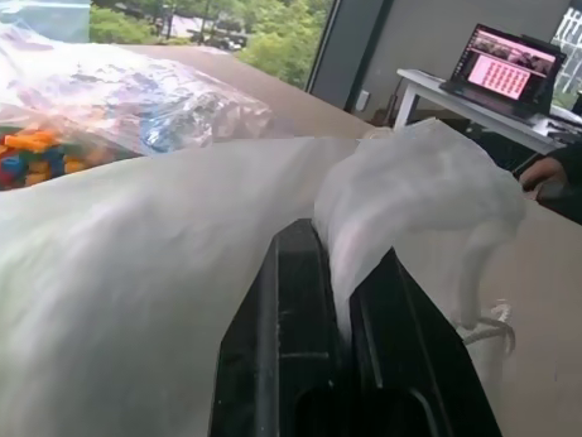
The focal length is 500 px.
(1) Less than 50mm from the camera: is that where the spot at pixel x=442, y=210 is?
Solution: No.
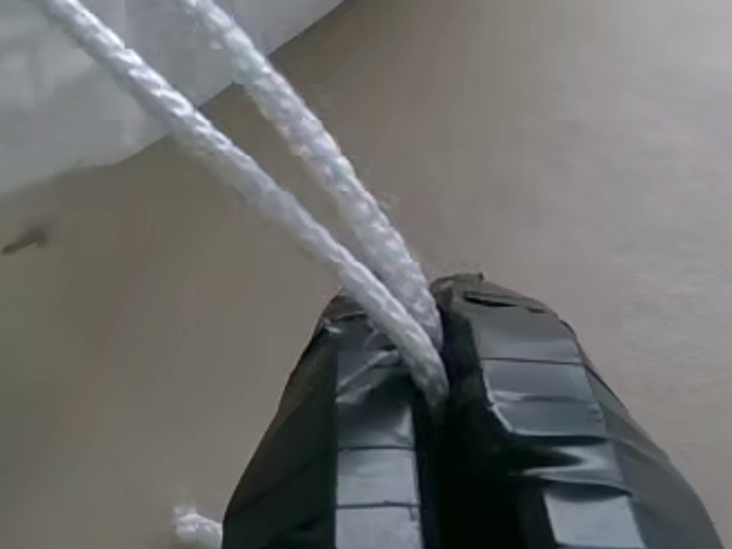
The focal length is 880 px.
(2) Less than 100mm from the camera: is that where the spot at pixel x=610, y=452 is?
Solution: Yes.
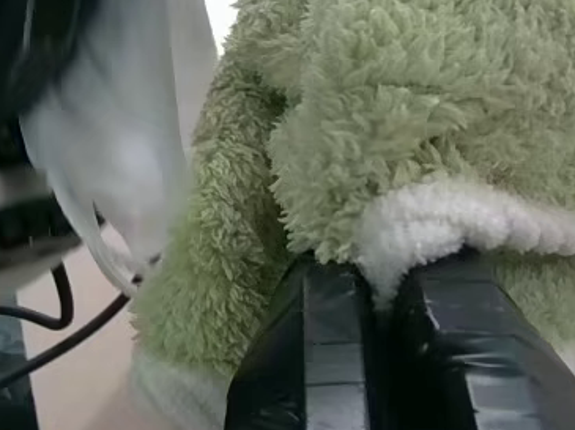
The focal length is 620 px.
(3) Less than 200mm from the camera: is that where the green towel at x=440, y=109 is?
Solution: Yes.
